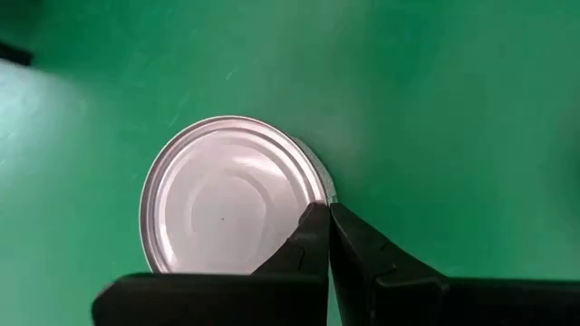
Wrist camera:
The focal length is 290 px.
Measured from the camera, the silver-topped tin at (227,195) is 124 mm away.
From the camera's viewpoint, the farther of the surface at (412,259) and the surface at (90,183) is the surface at (90,183).
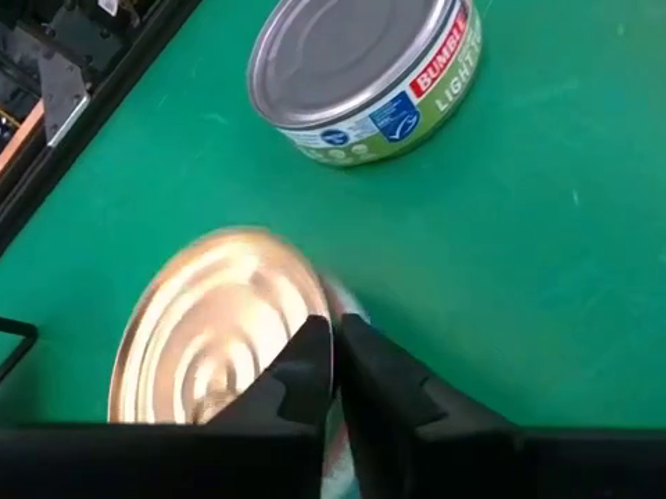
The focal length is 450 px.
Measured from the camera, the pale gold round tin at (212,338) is 134 mm away.
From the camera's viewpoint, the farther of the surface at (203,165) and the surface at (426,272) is the surface at (203,165).
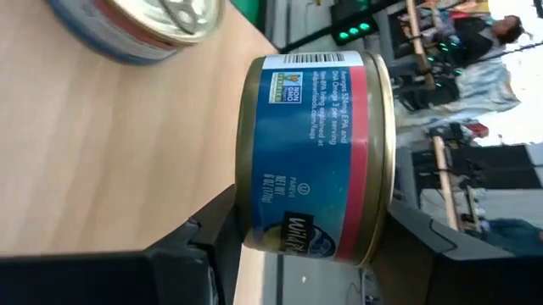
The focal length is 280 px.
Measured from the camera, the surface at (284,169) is 84 mm away.
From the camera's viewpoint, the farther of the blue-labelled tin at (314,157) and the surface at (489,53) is the surface at (489,53).
